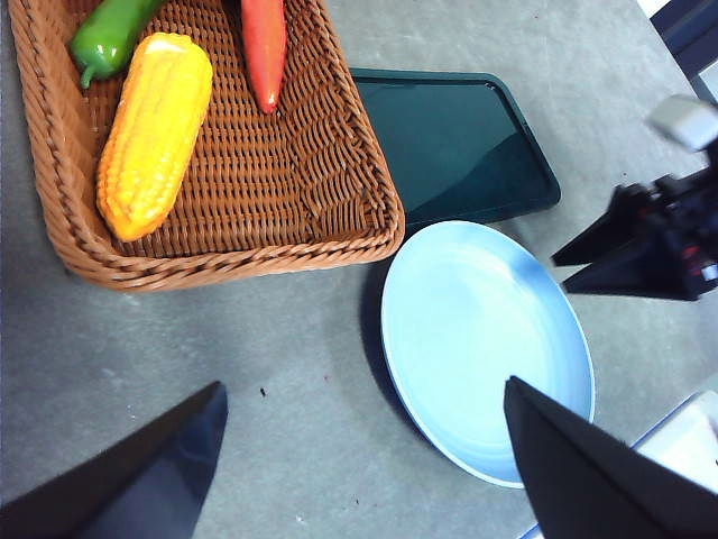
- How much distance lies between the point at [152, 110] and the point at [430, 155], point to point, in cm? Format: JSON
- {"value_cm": 25.8}
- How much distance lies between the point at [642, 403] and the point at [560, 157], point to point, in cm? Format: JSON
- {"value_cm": 27.9}
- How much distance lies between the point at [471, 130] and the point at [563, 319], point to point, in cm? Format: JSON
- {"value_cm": 21.0}
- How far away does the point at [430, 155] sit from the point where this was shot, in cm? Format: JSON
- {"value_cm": 46.9}
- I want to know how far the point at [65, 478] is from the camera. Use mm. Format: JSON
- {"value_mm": 79}
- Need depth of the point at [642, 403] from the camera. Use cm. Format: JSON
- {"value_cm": 47.8}
